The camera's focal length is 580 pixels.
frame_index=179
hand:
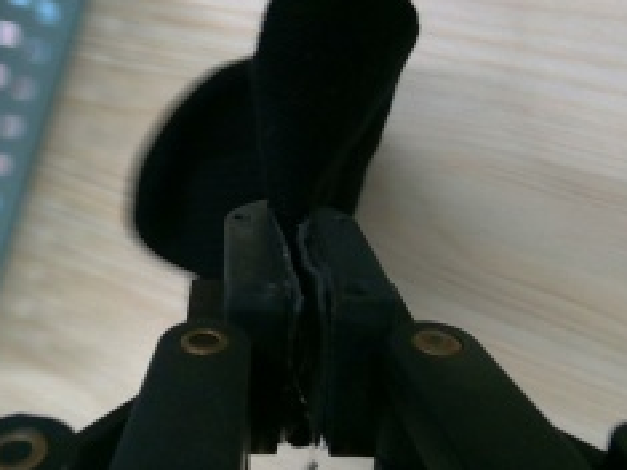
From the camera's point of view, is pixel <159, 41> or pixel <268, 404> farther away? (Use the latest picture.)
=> pixel <159, 41>
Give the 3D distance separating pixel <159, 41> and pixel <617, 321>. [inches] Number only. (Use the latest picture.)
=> 7.1
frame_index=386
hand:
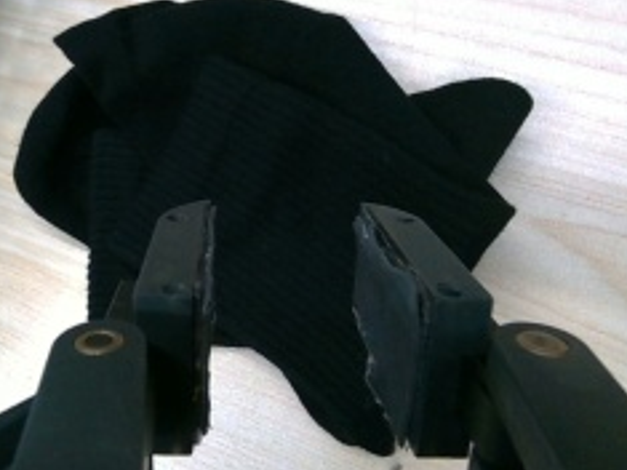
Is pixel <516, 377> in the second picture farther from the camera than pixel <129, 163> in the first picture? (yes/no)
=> no
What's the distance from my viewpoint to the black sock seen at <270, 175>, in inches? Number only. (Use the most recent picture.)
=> 6.9
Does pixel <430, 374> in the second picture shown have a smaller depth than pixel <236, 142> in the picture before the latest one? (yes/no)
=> yes
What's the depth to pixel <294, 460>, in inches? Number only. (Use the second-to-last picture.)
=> 7.8
